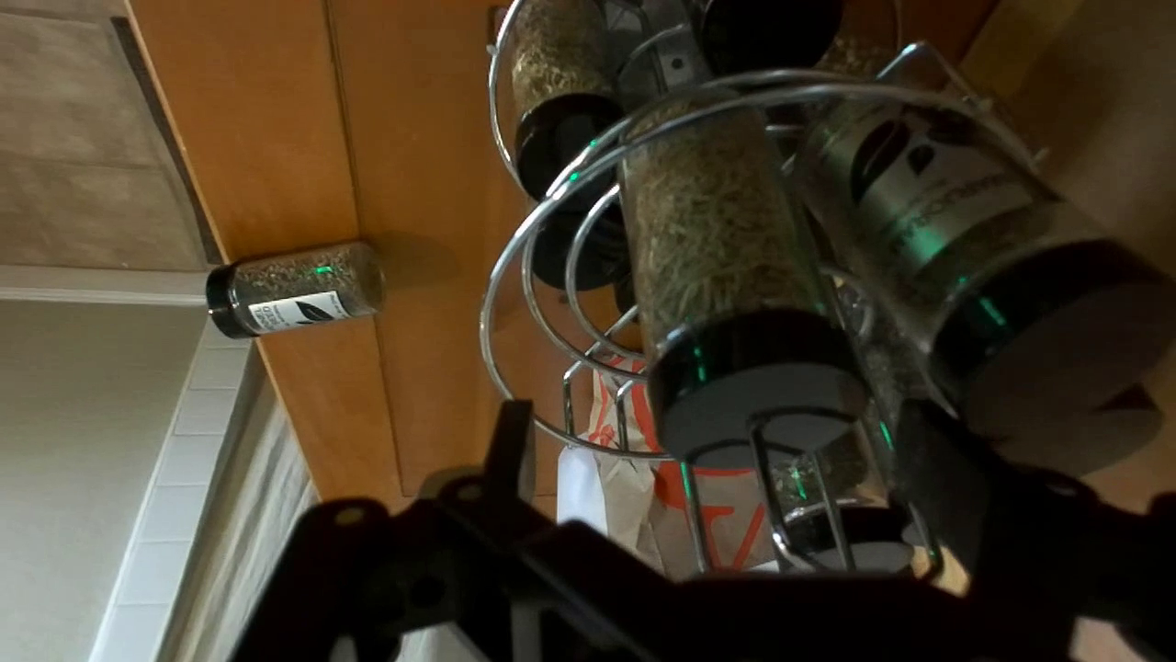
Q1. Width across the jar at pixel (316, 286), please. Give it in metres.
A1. It's about 0.044 metres across.

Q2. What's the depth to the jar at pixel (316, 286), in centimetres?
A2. The depth is 39.0 centimetres.

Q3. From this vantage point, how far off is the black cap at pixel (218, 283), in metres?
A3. Looks like 0.395 metres.

